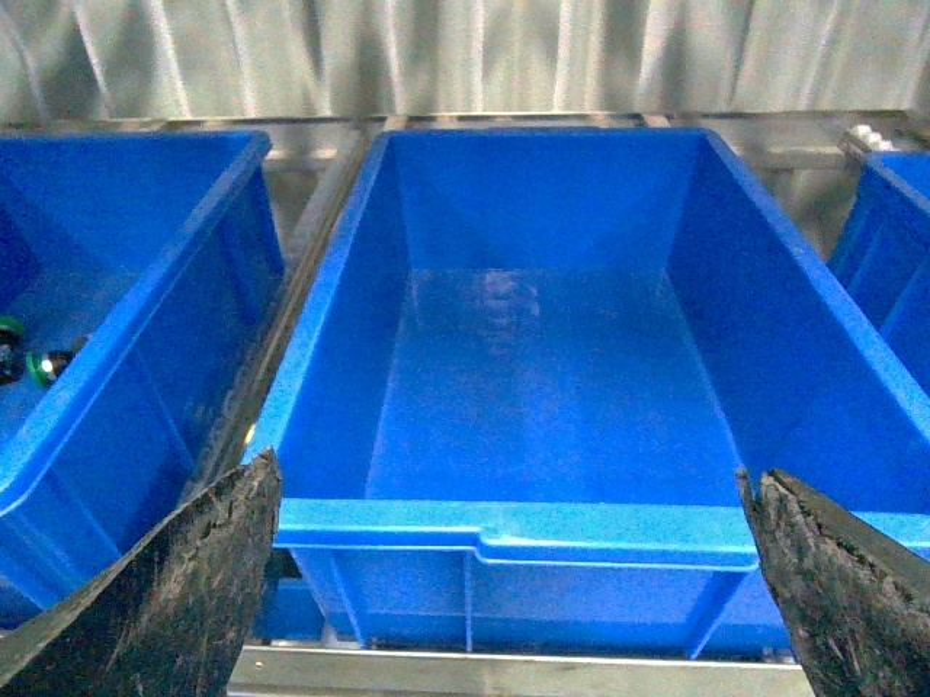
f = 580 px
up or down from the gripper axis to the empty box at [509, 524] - down
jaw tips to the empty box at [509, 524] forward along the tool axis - 0.106 m
